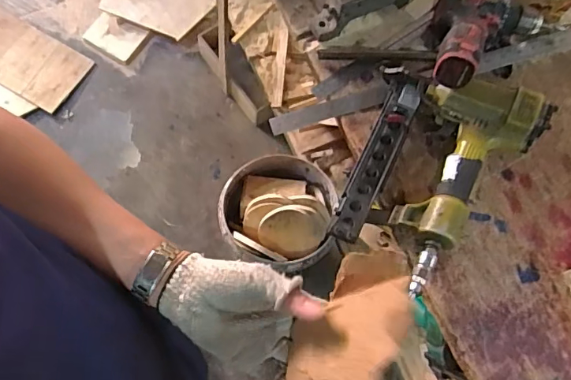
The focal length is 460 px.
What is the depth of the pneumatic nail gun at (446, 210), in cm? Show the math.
Endpoints: (556, 105), (411, 295)
Actual size: about 33.1 cm
Apparent size = sqrt((556 - 411)^2 + (295 - 105)^2) = 239 px
Distance from the camera = focal length * actual size / apparent size = 460 * 33.1 / 239 = 63.7 cm
